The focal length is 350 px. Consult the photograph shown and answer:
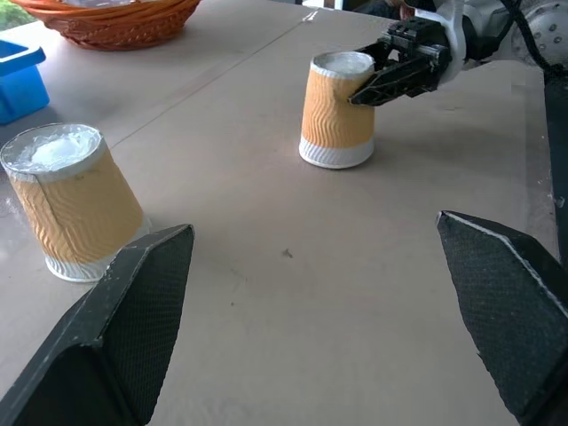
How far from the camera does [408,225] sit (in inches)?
10.44

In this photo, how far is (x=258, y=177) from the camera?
1.008 feet

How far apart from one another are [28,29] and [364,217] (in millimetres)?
631

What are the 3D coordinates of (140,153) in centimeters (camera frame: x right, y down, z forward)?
(-13.5, -5.6, 32.9)

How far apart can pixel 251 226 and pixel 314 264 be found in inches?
2.25

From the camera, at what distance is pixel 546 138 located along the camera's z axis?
355mm

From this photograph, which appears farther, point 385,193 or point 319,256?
point 385,193

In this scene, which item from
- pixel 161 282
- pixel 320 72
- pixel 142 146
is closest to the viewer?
pixel 161 282

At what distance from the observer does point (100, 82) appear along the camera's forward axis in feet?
1.422

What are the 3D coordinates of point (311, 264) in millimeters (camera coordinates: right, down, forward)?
(18, 34, 237)

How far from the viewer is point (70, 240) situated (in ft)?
0.698

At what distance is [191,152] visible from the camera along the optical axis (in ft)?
1.090

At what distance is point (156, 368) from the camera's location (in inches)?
2.85

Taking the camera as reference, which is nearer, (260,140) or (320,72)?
(320,72)

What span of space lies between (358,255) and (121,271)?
0.195m

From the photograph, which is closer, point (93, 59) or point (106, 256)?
point (106, 256)

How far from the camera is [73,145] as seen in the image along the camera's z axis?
197 millimetres

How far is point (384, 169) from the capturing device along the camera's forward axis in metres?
0.315

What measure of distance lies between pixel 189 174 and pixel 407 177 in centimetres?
19.2

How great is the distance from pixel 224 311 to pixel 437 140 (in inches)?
10.66

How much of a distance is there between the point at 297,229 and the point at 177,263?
7.08 inches

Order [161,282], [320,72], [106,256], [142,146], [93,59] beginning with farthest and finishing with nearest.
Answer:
1. [93,59]
2. [142,146]
3. [320,72]
4. [106,256]
5. [161,282]

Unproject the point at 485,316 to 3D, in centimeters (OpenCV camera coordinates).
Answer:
(4.4, 2.3, 7.6)
